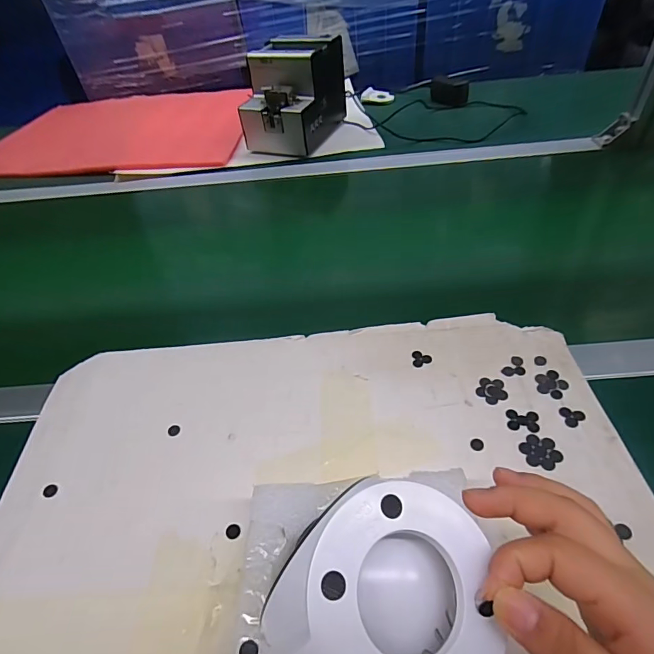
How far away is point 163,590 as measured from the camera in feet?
0.934

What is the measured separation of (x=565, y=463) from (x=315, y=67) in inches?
26.70

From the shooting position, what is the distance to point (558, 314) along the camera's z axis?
97.9 centimetres

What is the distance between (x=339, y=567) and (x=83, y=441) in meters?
0.296

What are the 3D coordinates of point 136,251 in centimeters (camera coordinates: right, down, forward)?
(-72.3, -28.8, 160.1)

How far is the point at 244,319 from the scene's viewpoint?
167.0cm

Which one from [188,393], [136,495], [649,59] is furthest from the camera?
[649,59]

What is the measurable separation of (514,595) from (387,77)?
1168 millimetres

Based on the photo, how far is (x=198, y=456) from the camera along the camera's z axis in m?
0.353

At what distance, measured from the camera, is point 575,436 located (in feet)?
1.106

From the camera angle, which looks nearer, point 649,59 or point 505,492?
point 505,492

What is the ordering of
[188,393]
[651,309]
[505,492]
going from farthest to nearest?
[651,309] > [188,393] > [505,492]

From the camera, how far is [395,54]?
1022 millimetres

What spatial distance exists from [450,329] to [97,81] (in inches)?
42.88

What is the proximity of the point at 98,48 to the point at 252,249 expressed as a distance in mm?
679

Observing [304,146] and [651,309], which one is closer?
[304,146]

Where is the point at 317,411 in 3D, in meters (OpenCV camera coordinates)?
(-0.008, 0.075, 0.374)

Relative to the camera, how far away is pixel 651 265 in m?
1.574

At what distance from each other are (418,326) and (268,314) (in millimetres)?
1232

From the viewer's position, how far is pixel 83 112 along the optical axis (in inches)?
40.21

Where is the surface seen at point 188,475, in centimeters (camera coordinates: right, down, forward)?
(-11.3, 12.1, 34.2)

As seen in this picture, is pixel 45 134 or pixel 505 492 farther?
pixel 45 134

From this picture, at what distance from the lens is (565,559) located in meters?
0.167
